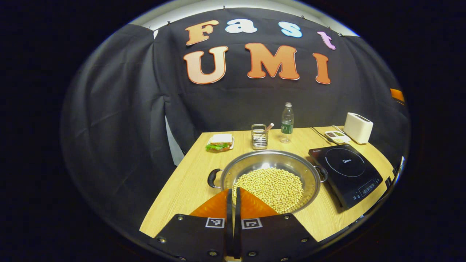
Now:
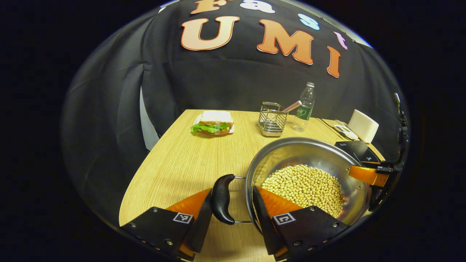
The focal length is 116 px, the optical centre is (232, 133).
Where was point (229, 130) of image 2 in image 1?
[229, 147]
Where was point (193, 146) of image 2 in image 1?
[206, 161]
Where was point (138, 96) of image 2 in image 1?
[164, 123]
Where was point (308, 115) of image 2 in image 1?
[289, 129]
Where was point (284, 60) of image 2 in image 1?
[273, 81]
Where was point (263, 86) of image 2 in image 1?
[259, 107]
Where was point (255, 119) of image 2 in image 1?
[250, 137]
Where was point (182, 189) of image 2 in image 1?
[197, 180]
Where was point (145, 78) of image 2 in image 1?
[167, 108]
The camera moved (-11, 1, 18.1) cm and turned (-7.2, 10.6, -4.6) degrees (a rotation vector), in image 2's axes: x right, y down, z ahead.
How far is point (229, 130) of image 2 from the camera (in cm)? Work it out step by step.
Match in image 1: (229, 147)
Lens distortion: small
Corrected for the turn = (229, 147) rotated by (7.2, -10.6, 4.6) degrees = (207, 131)
Parallax in x = 207 - 229 = -22 px
Pixels from centre = 207 - 232 = -25 px
Depth = (focal length × move right - pixels from centre × move ahead) / parallax = (116 × (-11) - (-25) × 18.1) / (-22) = (-1276 - (-452.5)) / (-22) = -823.5 / (-22) = 37.4 cm
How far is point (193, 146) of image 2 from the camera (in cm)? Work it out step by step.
Match in image 1: (206, 161)
Lens distortion: small
Corrected for the turn = (206, 161) rotated by (7.2, -10.6, 4.6) degrees = (181, 144)
Parallax in x = 181 - 193 = -12 px
Pixels from centre = 181 - 232 = -51 px
Depth = (focal length × move right - pixels from centre × move ahead) / parallax = (116 × (-11) - (-51) × 18.1) / (-12) = (-1276 - (-923.1)) / (-12) = -352.9 / (-12) = 29.4 cm
